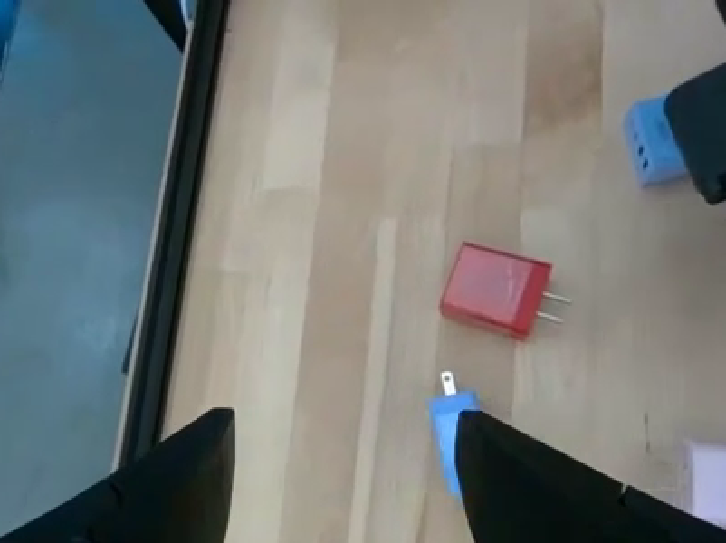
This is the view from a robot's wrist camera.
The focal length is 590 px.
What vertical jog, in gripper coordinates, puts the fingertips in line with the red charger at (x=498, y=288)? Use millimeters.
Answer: Shift 41 mm down.
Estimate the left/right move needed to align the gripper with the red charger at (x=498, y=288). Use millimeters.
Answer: Estimate: 116 mm to the right.
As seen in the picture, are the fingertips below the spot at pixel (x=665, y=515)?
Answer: No.
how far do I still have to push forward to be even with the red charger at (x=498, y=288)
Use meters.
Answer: Roughly 0.25 m ahead of the tips.
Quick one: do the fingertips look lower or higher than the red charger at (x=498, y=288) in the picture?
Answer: In the picture, the fingertips appear lower than the red charger at (x=498, y=288).
